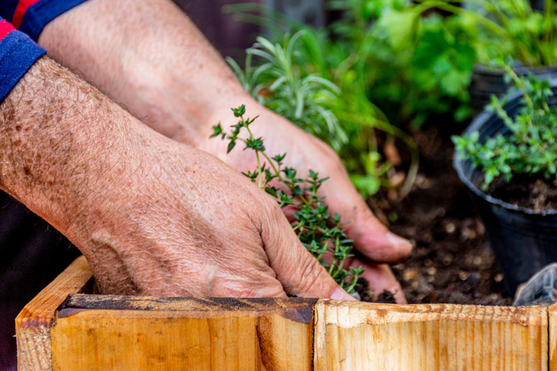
Input: More than 60cm between the camera and the wooden slat near [182, 334]? (yes/no)
Output: No.
Input: Compute the norm of the vector from the spot at pixel [250, 222] to the wooden slat near [182, 334].
Output: 6.8cm.
Input: How do the spot at pixel [13, 44] and the spot at pixel [301, 209] compare, which is closer to the camera?
Output: The spot at pixel [13, 44].
